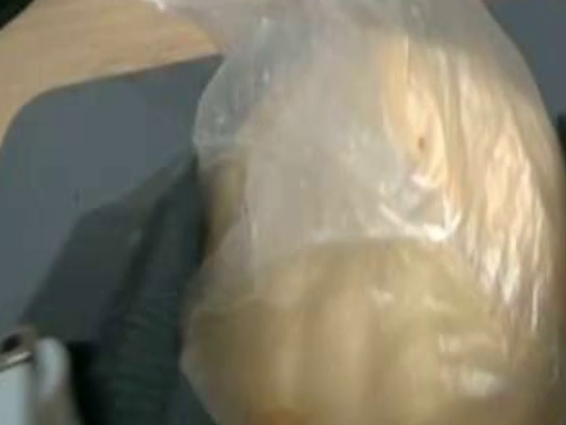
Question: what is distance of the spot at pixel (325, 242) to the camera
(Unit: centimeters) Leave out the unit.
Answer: 10.3

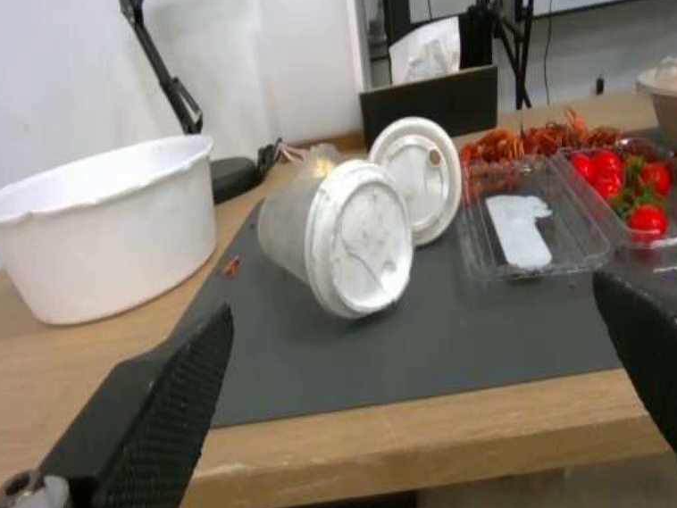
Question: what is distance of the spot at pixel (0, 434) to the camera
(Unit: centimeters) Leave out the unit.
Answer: 33.2

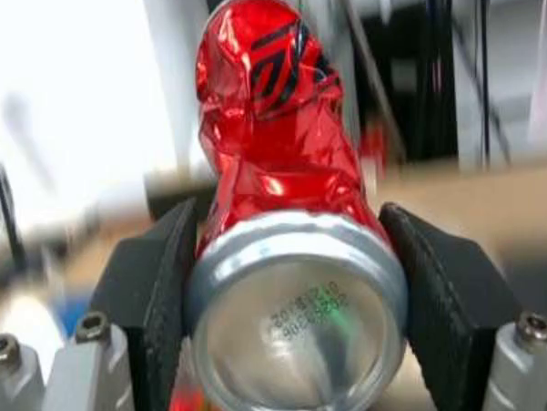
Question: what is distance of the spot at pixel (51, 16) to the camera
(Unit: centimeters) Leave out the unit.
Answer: 77.3

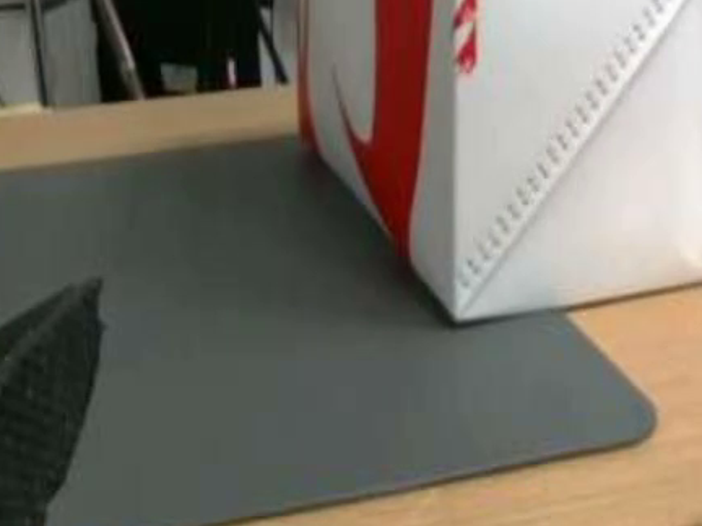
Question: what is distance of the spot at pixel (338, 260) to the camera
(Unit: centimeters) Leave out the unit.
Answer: 33.5

